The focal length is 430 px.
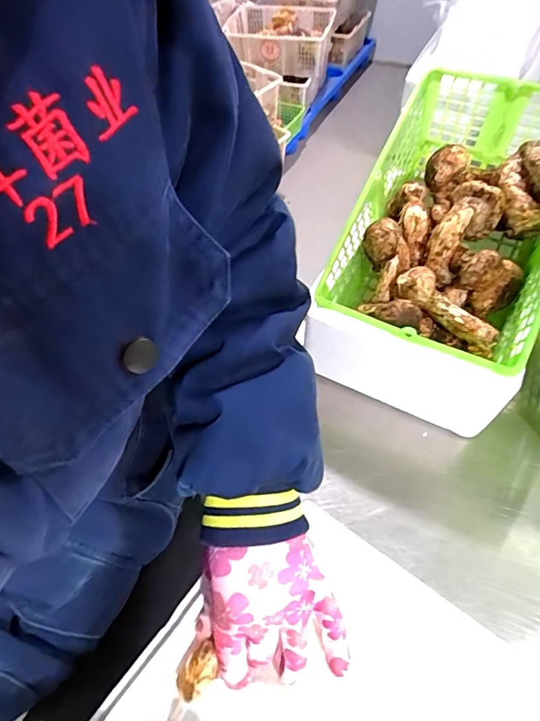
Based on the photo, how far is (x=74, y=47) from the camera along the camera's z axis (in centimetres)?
11.7

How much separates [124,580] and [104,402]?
0.267 metres

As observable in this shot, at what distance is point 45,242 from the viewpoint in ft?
0.432

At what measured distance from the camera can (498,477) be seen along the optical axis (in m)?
0.493

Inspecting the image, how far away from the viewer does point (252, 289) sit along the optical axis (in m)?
0.309

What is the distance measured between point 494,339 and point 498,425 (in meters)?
0.140

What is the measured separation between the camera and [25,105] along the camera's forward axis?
11.4cm

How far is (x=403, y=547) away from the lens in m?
0.458

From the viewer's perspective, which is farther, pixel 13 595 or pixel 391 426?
pixel 391 426

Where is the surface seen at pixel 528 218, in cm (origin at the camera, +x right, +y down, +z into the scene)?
(29.1, -15.9, 48.5)

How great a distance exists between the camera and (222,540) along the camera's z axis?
0.948ft

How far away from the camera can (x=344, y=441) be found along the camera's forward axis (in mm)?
521

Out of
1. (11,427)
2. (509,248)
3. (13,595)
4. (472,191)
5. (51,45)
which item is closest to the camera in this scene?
(51,45)

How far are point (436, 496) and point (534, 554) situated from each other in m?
0.105

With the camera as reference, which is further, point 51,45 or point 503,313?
point 503,313

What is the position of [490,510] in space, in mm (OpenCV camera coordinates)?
(241, 164, 478)

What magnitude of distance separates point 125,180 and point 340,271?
37.8 cm

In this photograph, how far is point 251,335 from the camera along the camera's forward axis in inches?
11.57

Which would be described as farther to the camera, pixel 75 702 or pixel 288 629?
pixel 75 702

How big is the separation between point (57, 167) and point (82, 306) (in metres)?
0.044

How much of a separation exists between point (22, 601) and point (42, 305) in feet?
0.727

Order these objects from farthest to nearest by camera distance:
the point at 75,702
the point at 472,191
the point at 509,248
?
the point at 509,248 > the point at 472,191 > the point at 75,702

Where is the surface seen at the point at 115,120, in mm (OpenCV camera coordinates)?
(-47, -73, 131)
